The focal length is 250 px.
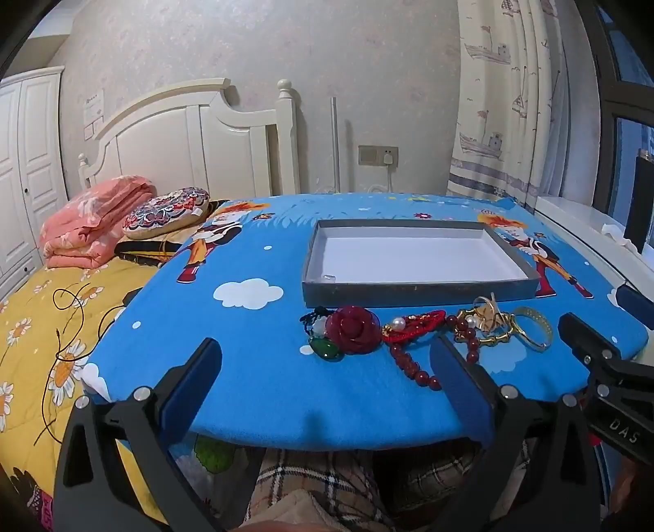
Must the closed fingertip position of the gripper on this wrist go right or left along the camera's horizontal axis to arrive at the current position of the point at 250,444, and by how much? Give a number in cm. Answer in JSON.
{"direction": "left", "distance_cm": 5.5}

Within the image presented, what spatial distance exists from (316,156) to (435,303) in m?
0.945

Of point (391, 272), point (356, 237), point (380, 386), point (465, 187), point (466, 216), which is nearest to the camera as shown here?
point (380, 386)

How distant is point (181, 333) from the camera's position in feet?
0.761

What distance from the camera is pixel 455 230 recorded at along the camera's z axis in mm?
378

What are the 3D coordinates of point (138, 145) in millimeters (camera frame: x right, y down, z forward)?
(-1002, -661, 947)

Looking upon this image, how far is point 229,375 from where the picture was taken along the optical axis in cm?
19.1

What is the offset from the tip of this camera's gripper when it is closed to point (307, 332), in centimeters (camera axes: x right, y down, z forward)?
(-1.8, 2.3, 9.9)

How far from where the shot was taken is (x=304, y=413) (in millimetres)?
162

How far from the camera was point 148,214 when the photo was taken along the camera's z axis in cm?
69.6

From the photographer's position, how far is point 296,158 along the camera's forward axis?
39.45 inches

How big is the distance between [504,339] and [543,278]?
0.185 m

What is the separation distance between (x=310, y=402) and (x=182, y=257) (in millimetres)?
334

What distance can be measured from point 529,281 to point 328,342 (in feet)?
0.810

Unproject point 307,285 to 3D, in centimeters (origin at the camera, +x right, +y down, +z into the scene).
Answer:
(-1.8, 1.6, 24.7)

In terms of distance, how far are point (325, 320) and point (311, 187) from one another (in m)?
0.962

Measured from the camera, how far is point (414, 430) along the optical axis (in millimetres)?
143

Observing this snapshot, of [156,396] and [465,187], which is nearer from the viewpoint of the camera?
[156,396]

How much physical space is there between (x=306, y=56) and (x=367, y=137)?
0.462 m

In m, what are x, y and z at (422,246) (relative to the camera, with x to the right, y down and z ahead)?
(0.146, -0.035, 0.364)

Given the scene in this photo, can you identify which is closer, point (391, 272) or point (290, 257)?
point (391, 272)

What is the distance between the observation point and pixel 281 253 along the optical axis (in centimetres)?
37.0

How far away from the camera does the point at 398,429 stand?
0.145 m

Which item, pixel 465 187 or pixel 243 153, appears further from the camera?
pixel 243 153

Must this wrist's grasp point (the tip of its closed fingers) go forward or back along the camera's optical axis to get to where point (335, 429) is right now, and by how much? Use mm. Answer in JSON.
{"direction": "forward", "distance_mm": 20}

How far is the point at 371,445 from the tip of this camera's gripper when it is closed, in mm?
92

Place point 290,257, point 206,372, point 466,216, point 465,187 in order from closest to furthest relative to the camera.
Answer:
point 206,372 → point 290,257 → point 466,216 → point 465,187
